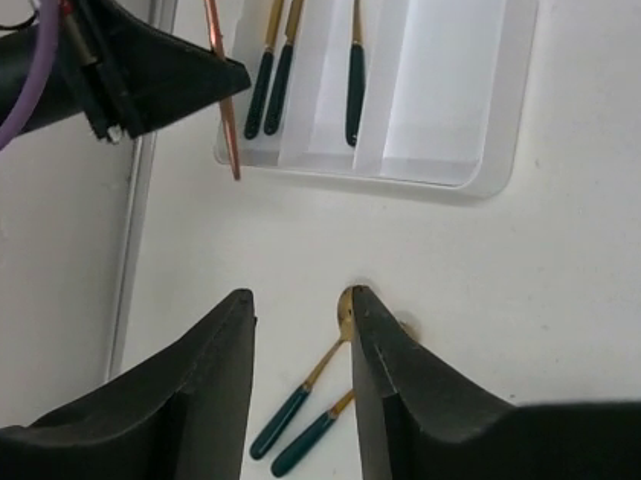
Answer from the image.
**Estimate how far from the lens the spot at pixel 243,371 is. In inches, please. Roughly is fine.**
5

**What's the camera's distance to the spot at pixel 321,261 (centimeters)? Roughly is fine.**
50

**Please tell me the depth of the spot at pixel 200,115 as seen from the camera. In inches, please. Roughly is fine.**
25

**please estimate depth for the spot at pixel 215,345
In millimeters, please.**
104

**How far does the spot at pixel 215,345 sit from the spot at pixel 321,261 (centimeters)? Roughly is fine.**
40

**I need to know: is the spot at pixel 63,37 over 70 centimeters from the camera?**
No

